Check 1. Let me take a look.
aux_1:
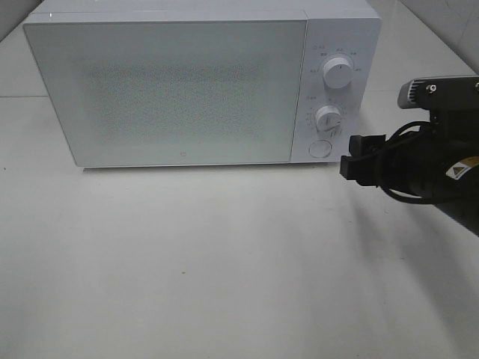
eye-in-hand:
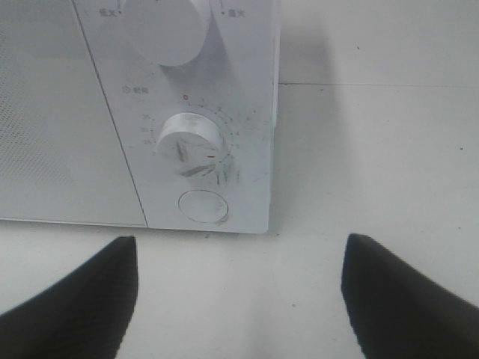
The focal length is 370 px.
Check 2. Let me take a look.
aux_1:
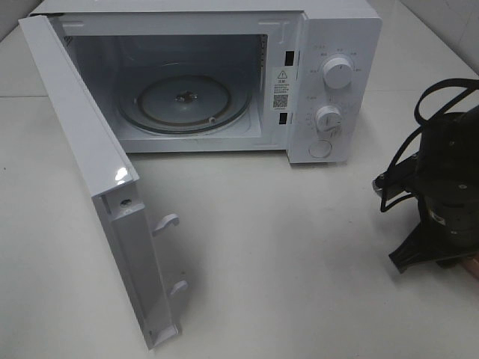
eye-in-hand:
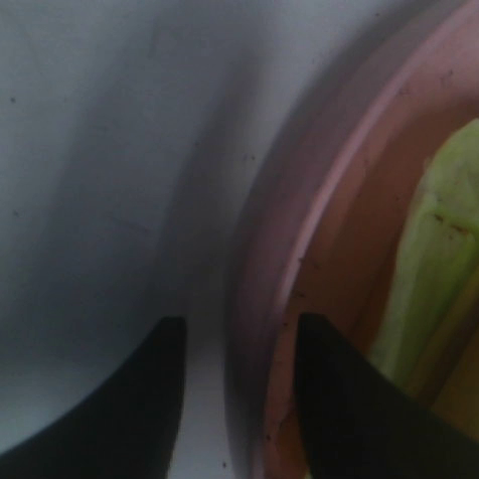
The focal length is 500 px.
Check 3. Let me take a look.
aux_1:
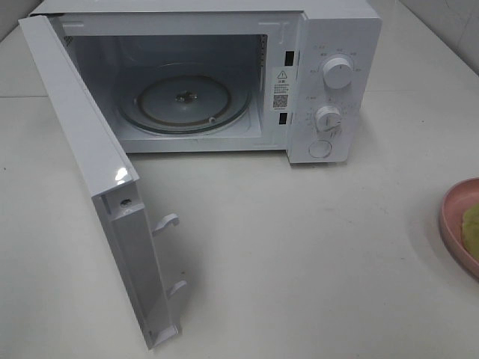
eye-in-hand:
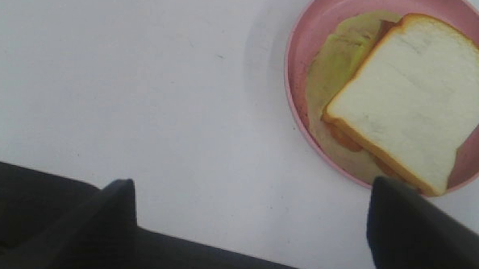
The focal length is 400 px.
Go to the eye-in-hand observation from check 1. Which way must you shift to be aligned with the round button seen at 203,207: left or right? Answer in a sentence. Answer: To reach the round button seen at 203,207, the hand has to go left.
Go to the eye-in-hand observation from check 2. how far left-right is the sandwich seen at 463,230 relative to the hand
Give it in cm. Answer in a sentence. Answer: The left-right offset of the sandwich seen at 463,230 with respect to the end effector is 6.1 centimeters right.
